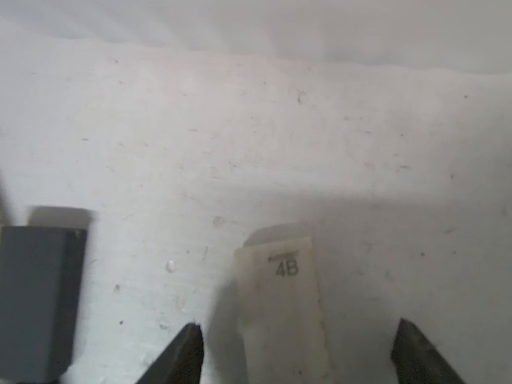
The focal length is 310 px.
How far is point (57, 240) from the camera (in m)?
0.102
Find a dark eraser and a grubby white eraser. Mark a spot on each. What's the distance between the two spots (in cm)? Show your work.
Dark eraser: pixel (39, 262), depth ≈ 10.1 cm
Grubby white eraser: pixel (278, 285), depth ≈ 9.5 cm
Difference across the image ≈ 7.9 cm
Depth difference = 10.1 − 9.5 = 0.6 cm
Total distance = √(difference across the image² + depth difference²) = √(7.9² + 0.6²) = 7.9 cm
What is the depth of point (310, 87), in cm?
11.3
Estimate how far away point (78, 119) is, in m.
0.117
